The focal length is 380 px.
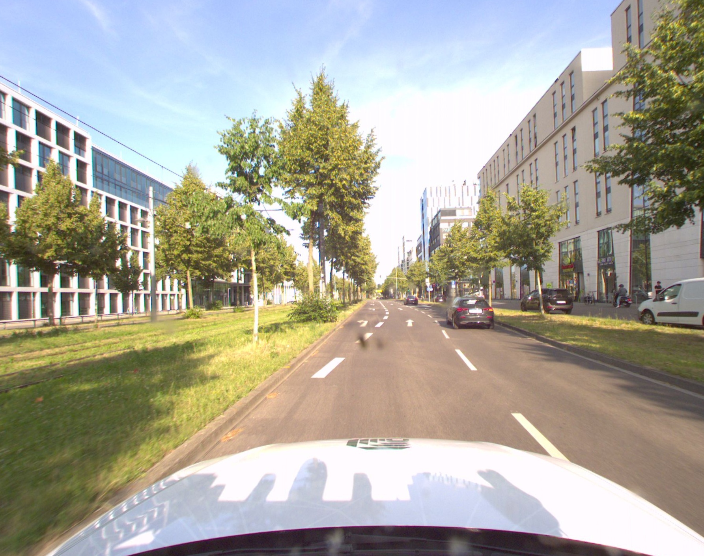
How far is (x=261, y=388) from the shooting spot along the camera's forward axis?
5.84 m

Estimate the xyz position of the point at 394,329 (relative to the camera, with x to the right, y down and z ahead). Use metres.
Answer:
(2.03, 2.33, 17.36)

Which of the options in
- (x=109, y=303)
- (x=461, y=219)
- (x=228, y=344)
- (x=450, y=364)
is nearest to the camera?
(x=450, y=364)

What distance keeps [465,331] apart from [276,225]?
371 inches

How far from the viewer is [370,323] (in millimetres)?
21010

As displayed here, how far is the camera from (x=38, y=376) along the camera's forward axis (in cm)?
828

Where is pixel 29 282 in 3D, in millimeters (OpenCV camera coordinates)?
(-35414, 601, 44409)

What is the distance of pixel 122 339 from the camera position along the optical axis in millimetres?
16253

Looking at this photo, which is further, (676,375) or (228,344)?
(228,344)

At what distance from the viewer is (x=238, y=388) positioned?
5782 mm

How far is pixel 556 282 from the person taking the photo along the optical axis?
146 feet

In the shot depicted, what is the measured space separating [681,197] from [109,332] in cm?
2155

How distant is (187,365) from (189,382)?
74.6 inches

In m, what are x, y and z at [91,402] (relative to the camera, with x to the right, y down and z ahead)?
(-3.49, 1.67, 5.30)

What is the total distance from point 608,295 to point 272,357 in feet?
121

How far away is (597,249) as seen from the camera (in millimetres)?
35934

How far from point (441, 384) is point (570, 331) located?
8.83 m

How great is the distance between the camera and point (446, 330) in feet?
54.2

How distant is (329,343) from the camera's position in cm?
1244

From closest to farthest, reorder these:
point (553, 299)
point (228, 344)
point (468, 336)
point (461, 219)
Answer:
point (228, 344) < point (468, 336) < point (553, 299) < point (461, 219)

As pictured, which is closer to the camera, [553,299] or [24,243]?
[553,299]

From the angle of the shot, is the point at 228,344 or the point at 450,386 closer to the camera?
the point at 450,386

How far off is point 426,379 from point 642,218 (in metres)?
8.14
